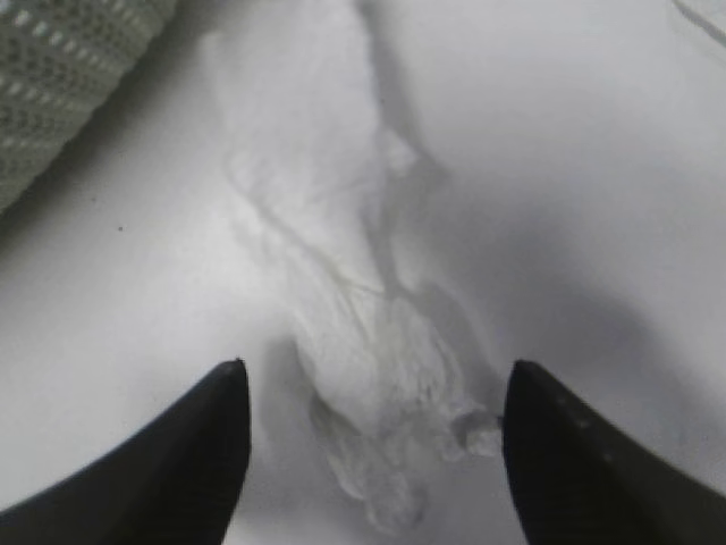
**Question:** how far ahead of the gripper tips is the long crumpled waste paper wad seen at [364, 328] along its axis
A) 0.7 inches
B) 0.3 inches
**Answer:** A)

**Question:** Does the end effector have to travel left to line up with the pale green basket seen at [57, 78]?
A) Yes
B) No
**Answer:** A)

**Question:** how much to nudge the hand left or right for the long crumpled waste paper wad seen at [364, 328]
**Answer:** Left by 0.1 inches

**Question:** how far ahead along the gripper direction is the pale green basket seen at [57, 78]
**Answer:** 0.3 inches

**Question:** in my own camera frame should I move up or down so I'm pointing straight at the pale green basket seen at [57, 78]
A) up
B) down
**Answer:** A)

